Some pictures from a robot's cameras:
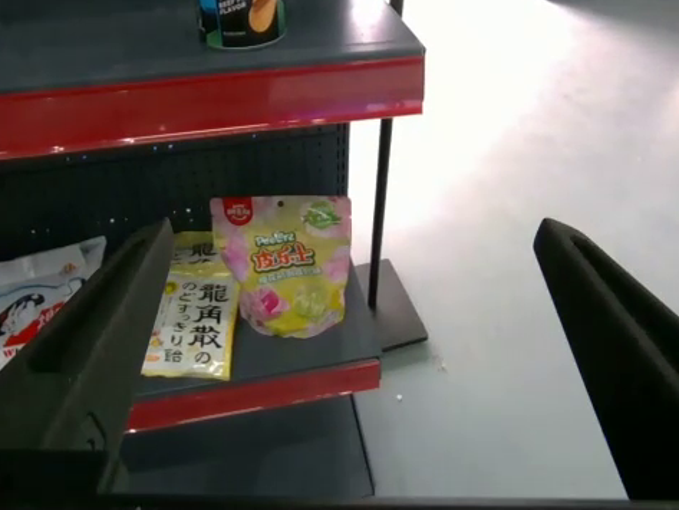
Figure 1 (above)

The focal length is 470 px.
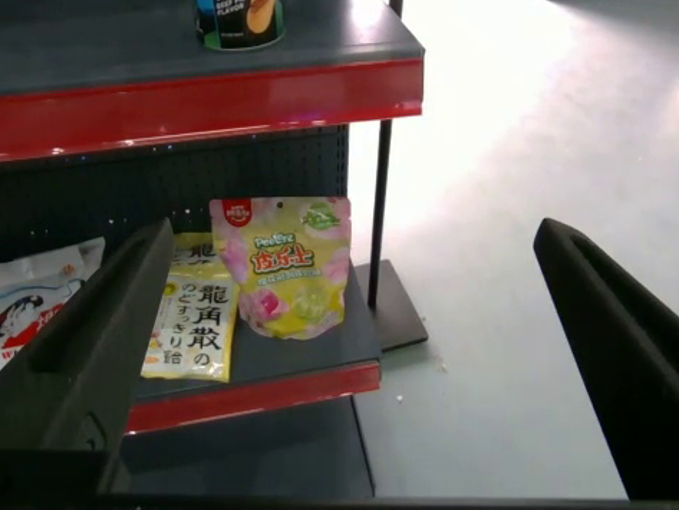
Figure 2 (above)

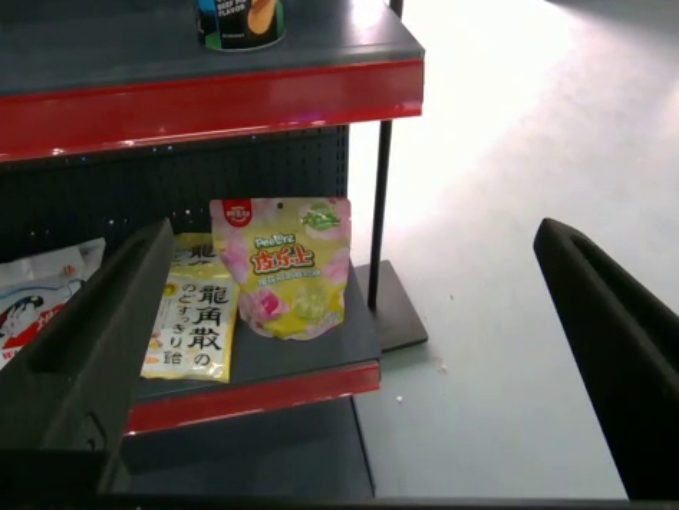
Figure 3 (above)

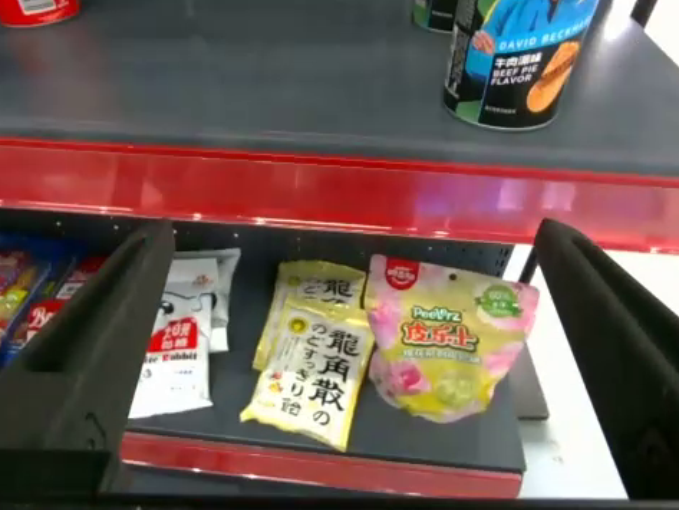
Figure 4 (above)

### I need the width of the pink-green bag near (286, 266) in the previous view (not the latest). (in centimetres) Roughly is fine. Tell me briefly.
Around 16 centimeters across.

